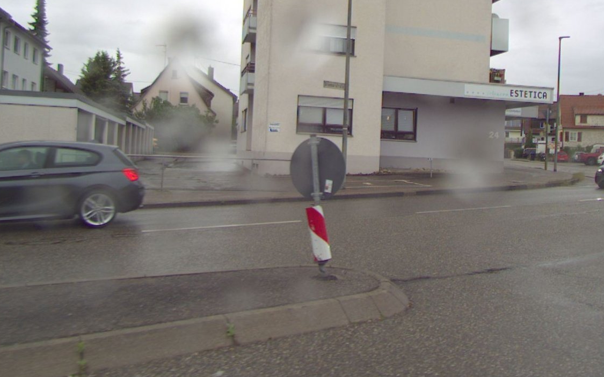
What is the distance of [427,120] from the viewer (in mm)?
25174

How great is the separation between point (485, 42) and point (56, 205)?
22.5m

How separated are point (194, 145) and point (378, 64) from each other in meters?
39.6

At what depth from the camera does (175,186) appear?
9.56 m

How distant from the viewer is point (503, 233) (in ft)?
28.4

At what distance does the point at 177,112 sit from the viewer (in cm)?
5526

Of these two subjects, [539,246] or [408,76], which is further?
[408,76]

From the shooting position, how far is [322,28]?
22.1 metres

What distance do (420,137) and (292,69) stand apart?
7.35 m

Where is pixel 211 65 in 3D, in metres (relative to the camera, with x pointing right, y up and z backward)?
(-12.19, 15.97, -70.36)

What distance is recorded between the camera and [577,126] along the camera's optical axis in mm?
78376

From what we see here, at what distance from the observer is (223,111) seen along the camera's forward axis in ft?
225

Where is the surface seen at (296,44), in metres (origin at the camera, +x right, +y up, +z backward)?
(-0.22, 5.84, -21.87)

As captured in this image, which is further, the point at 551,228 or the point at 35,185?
the point at 551,228

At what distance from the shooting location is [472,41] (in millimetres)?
25361

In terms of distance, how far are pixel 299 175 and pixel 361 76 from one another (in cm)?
1815

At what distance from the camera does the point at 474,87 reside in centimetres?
2394

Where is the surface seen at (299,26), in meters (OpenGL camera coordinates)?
(-0.09, 6.62, -21.93)

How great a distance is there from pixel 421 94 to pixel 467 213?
1524 cm

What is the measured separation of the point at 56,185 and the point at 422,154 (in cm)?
1934

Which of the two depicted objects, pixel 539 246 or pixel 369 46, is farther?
pixel 369 46

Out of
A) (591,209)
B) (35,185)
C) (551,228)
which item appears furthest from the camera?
(591,209)

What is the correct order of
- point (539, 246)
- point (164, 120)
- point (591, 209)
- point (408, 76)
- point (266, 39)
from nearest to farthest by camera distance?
point (539, 246) → point (591, 209) → point (266, 39) → point (408, 76) → point (164, 120)
